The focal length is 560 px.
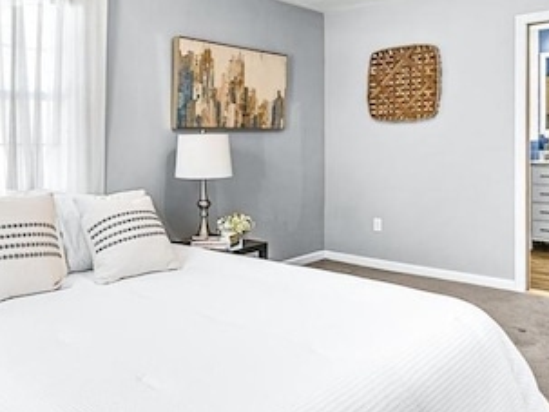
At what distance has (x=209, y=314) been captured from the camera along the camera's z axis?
2017mm

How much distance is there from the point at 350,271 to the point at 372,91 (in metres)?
1.60

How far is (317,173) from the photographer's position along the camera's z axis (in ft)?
17.7

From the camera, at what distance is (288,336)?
180 cm

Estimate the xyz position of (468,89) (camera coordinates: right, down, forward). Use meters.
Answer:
(1.53, -0.94, 4.64)

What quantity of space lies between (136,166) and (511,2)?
3049 millimetres

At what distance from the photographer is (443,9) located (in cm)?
466

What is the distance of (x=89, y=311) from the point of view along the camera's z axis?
202 centimetres

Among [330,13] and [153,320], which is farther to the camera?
[330,13]

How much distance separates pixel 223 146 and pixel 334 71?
2044 millimetres

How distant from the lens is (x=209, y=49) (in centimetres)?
407

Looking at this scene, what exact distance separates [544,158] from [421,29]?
251 centimetres

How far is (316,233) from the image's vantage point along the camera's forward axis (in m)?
5.43

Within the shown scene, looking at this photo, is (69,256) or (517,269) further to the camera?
(517,269)

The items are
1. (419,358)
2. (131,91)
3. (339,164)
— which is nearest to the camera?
(419,358)

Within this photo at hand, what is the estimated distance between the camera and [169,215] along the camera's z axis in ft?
12.9

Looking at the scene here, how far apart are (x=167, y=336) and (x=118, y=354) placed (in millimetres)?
196

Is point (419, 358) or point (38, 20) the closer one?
point (419, 358)

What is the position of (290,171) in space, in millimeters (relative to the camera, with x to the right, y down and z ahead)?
(129, -317, 5054)

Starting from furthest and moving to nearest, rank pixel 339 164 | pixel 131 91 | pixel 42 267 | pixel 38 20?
pixel 339 164 → pixel 131 91 → pixel 38 20 → pixel 42 267

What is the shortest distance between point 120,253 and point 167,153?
1.47 m

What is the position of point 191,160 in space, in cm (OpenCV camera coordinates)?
(-55, -30, 358)

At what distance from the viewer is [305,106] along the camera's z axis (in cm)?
516
